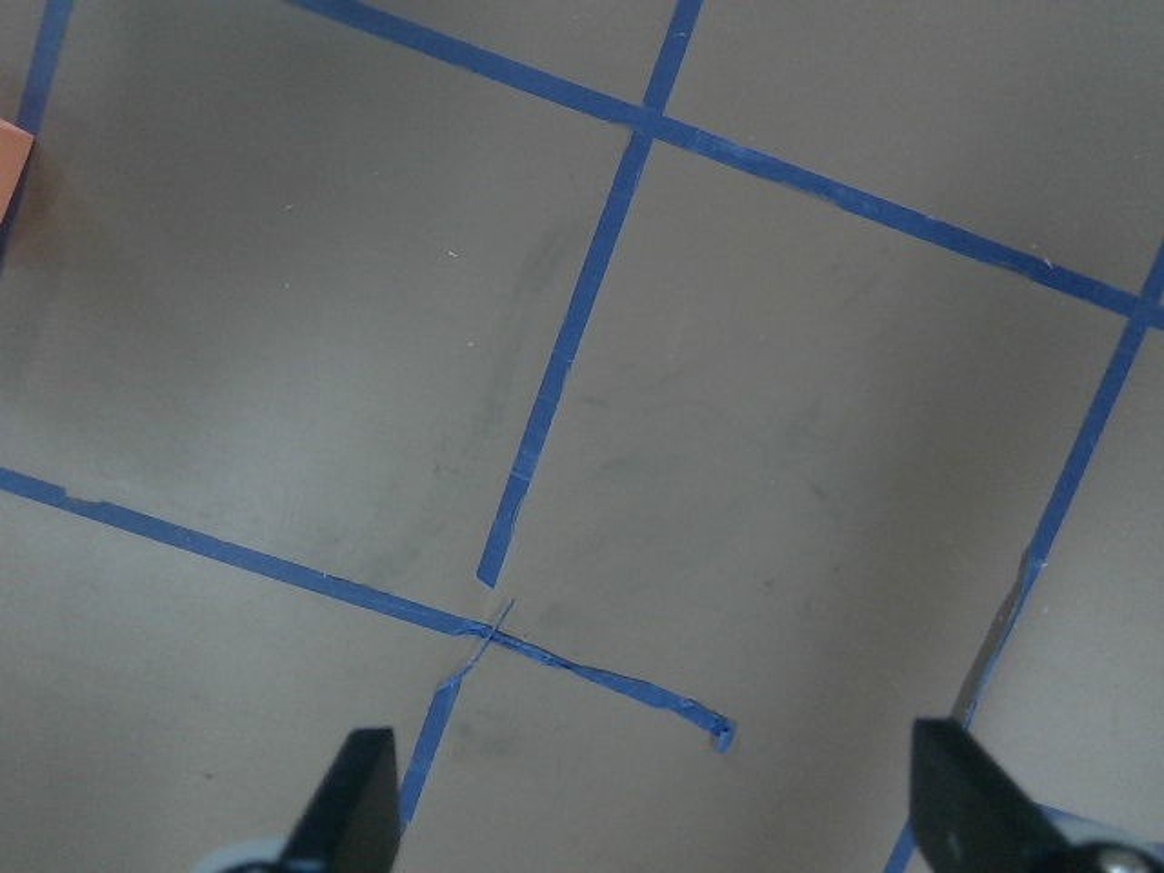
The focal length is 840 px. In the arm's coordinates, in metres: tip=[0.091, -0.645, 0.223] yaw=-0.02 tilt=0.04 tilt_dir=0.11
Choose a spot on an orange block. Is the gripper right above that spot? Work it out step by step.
Orange block: at (13, 140)
Where the gripper would land: (598, 519)
Error right in the image ≈ -0.236 m
Error up in the image ≈ 0.165 m
Image right, in the arm's axes = (cos(yaw), sin(yaw)) = (cos(-0.02), sin(-0.02)) = (1.000, -0.020)
Image up, in the arm's axes = (-sin(yaw), cos(yaw)) = (0.020, 1.000)
Move = error right * image right + error up * image up = -0.236 * (1.000, -0.020) + 0.165 * (0.020, 1.000) = (-0.233, 0.170) m
New position = tip + move = (0.091, -0.645) + (-0.233, 0.170) = (-0.142, -0.475) m
Distance to move = sqrt((-0.233)^2 + 0.170^2) = 0.288 m
Lined up (within 0.02 m)? 0.288 >= 0.02, so no
